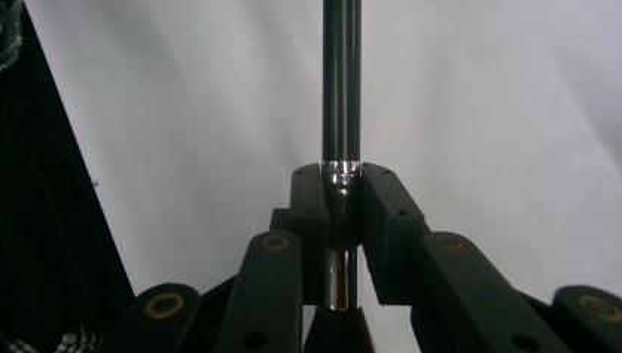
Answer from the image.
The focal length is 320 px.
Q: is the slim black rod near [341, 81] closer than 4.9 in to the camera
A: yes
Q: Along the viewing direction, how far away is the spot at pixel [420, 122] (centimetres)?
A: 17.2
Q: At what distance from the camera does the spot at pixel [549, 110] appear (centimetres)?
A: 16.8
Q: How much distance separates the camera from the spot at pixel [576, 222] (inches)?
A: 6.4
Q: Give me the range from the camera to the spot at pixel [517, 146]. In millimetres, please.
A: 168
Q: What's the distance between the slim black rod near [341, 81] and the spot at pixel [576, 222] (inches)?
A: 6.0
